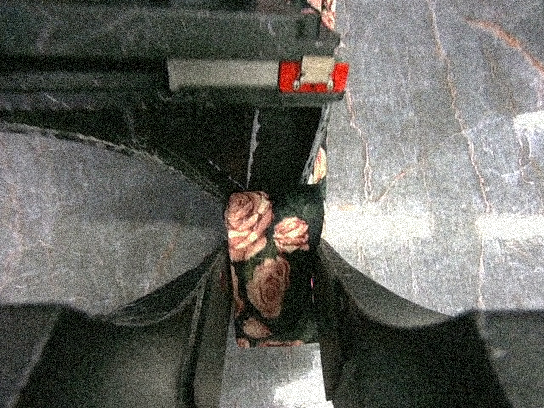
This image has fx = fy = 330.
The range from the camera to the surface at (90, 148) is 17.6 cm.
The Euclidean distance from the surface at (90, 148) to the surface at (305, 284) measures 13.4 cm.
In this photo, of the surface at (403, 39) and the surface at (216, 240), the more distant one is the surface at (403, 39).
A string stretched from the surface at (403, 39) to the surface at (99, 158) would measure 19.7 cm.
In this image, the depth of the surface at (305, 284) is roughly 13.3 cm.
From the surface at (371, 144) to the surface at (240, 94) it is 12.3 cm.
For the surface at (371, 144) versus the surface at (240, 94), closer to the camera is the surface at (240, 94).
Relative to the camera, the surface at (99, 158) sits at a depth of 17.6 cm.
